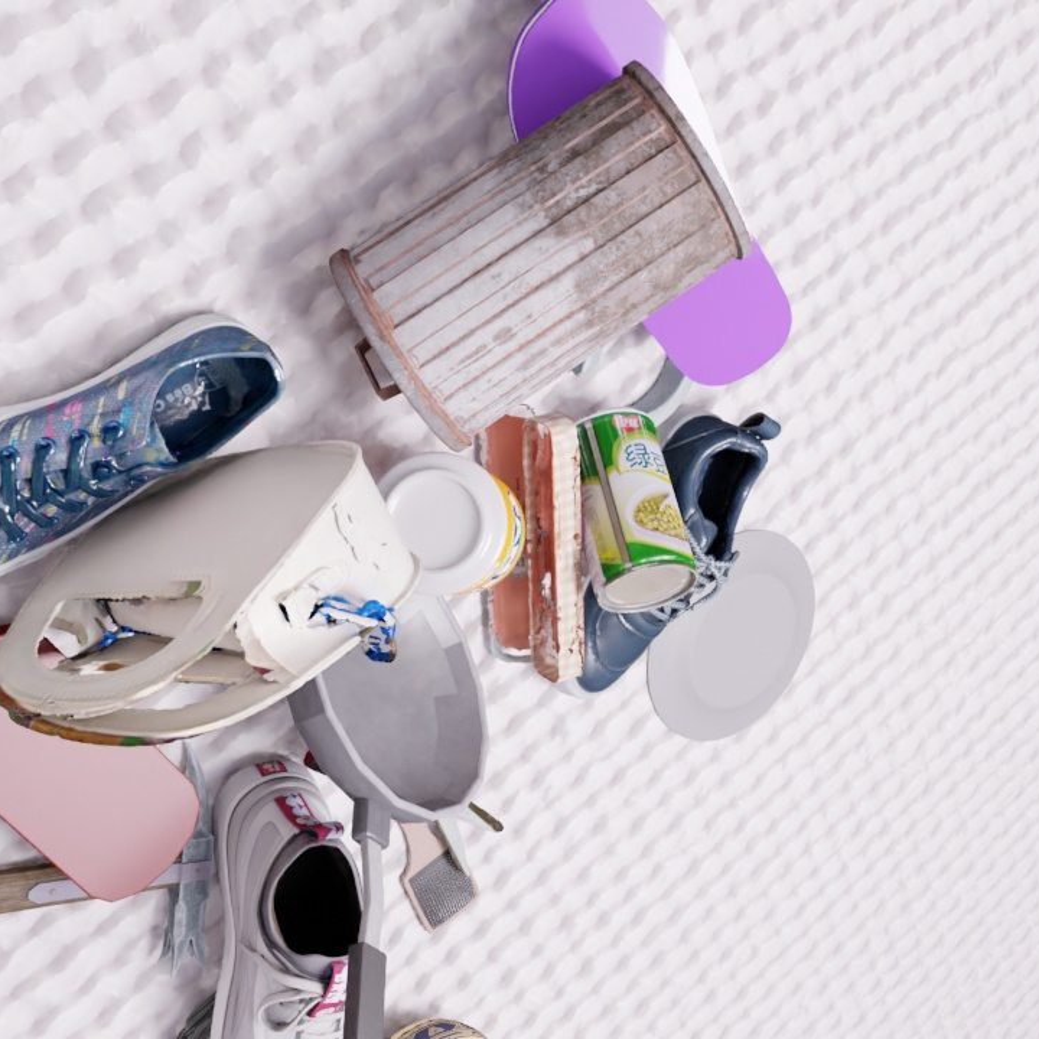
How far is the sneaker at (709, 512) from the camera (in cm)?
92.5
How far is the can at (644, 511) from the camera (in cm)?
86.2
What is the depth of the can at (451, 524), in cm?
77.9
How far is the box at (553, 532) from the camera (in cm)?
86.6
